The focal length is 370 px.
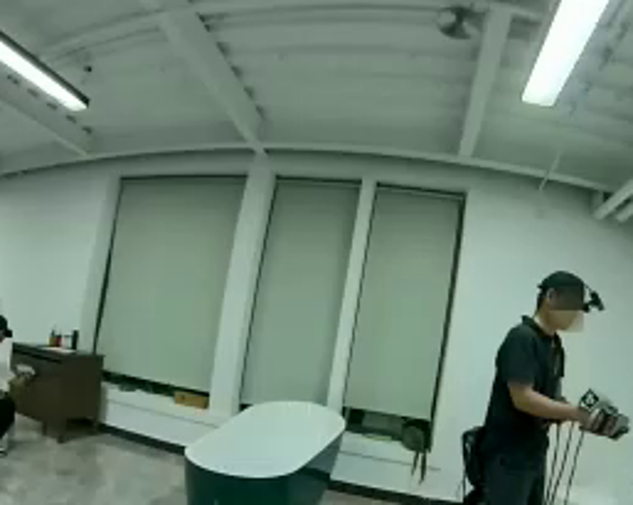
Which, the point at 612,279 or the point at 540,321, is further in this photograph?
the point at 612,279

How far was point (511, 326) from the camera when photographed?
254.8 cm

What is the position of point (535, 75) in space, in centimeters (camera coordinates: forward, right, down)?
(170.7, 105.2, -95.9)

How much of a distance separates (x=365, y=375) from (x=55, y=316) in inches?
124.55

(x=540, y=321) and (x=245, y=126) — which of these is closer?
(x=540, y=321)

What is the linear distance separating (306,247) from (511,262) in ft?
5.49

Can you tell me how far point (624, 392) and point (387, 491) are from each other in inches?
81.02

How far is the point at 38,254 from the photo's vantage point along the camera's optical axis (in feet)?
12.16

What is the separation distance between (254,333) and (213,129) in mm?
1826

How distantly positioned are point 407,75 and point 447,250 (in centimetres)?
135.1

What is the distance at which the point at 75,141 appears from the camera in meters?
3.45

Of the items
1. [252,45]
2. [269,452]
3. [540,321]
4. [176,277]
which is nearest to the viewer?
[540,321]

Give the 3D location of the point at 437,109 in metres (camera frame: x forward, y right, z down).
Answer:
(2.659, 0.837, -1.064)

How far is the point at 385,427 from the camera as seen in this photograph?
2.70 m

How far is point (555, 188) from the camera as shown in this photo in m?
2.79

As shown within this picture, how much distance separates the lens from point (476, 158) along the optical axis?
9.123 ft

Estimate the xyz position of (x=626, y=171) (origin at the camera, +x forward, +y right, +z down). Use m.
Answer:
(2.514, 2.450, -0.829)

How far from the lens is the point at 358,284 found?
2975mm

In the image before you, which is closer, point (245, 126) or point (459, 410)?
point (459, 410)

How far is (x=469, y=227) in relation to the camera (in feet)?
9.37

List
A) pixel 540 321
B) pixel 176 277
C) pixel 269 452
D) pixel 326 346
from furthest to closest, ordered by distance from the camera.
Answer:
pixel 176 277
pixel 326 346
pixel 269 452
pixel 540 321

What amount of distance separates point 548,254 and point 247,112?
8.428ft

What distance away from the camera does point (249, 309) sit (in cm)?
311.3
